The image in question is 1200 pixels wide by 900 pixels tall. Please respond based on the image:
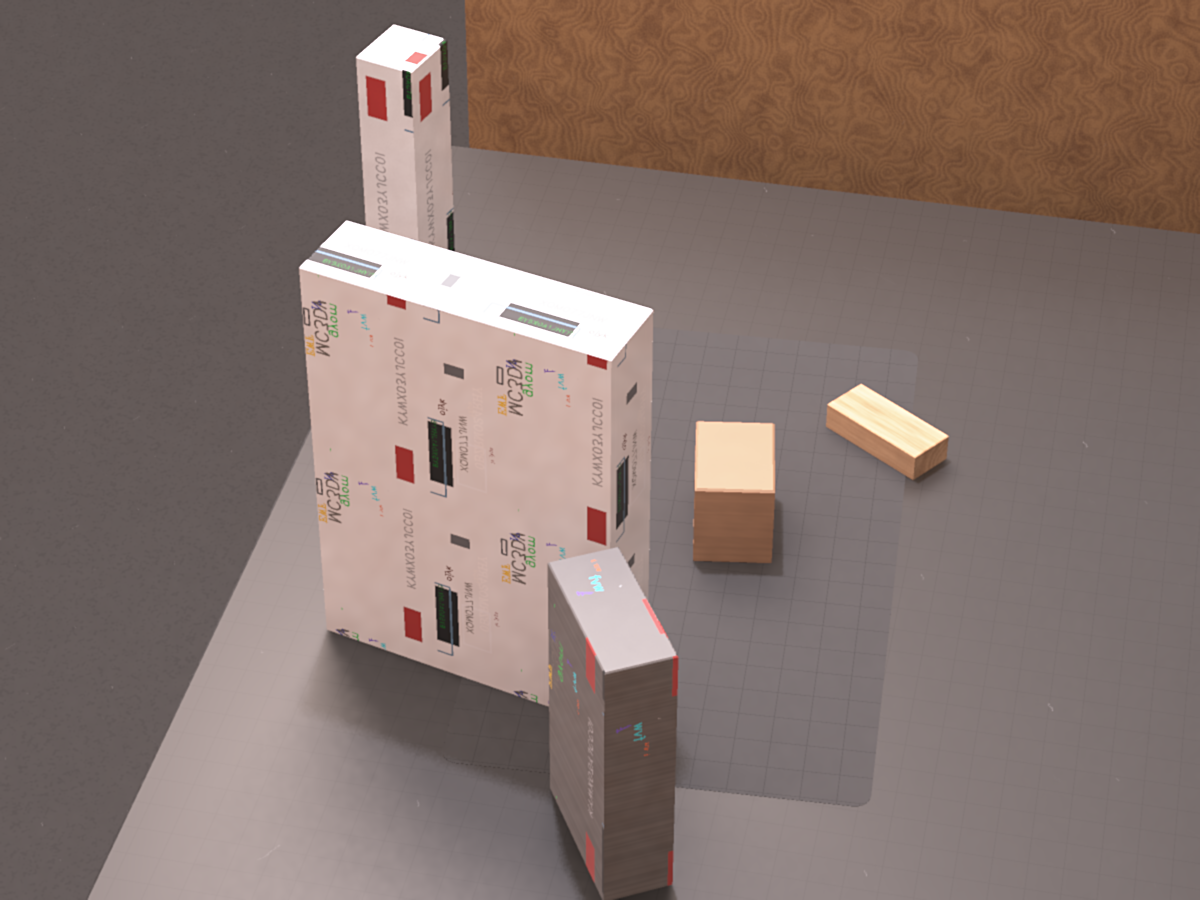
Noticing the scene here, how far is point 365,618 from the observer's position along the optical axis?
170.3 centimetres

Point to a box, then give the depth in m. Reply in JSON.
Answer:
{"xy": [468, 448], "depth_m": 1.582}

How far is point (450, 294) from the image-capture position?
5.056 ft

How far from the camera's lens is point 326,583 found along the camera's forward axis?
1.702 metres

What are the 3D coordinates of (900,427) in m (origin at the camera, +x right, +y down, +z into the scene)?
(0.194, -0.014, 1.851)

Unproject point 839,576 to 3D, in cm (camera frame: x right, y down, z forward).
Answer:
(14.7, 7.8, 176.6)

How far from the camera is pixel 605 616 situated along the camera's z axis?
4.865ft

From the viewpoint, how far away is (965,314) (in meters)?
1.982

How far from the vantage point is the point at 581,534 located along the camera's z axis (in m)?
1.580

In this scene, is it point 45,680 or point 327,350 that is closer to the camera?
point 327,350

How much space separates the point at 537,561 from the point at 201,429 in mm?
1313

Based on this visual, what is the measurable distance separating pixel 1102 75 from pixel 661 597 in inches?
24.46

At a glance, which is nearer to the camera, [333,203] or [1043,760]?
[1043,760]

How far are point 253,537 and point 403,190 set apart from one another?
0.899m

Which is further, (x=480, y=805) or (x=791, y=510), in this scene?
(x=791, y=510)

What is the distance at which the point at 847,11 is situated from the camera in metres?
2.137

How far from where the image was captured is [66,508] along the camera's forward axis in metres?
2.770

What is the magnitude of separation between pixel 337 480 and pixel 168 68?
1.863 m
